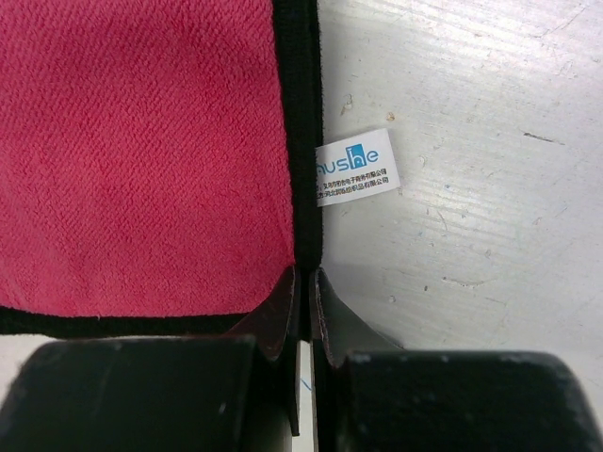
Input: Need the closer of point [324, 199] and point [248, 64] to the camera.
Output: Point [248, 64]
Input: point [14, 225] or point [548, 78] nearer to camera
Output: Point [548, 78]
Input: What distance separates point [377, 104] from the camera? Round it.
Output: Approximately 12 cm
